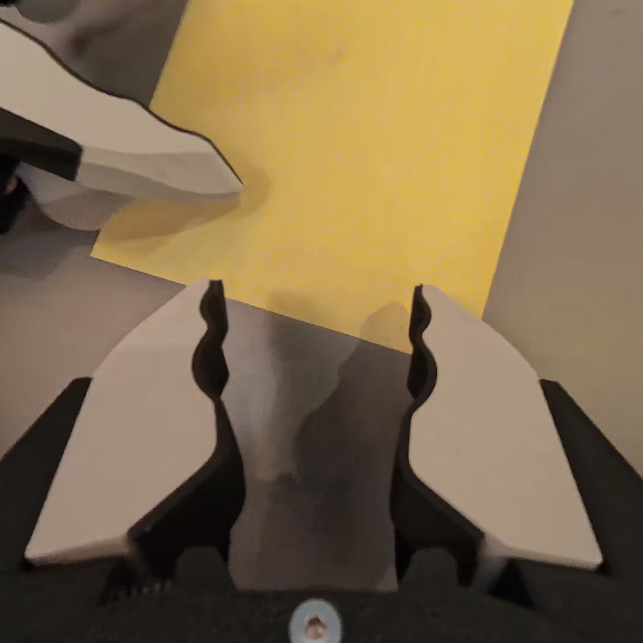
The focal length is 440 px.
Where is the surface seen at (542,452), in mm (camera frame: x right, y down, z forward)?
(37, 22, 75)

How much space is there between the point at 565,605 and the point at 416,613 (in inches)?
0.79

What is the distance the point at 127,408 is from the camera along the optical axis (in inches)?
3.20

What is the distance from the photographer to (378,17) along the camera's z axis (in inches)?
7.07

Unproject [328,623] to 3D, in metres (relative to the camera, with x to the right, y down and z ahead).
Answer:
(0.001, 0.035, 0.051)

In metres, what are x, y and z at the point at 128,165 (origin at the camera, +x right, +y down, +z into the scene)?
(-0.057, -0.046, 0.131)

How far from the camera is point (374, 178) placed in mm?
170

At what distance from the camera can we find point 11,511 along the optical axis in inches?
2.53

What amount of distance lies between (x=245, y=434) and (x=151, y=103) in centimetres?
14.4

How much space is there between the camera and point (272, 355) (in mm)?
165

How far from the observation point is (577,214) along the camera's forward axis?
0.157 m

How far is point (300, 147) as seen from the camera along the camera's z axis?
0.176 m

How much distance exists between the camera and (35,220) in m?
0.187

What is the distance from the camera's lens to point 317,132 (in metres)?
0.176
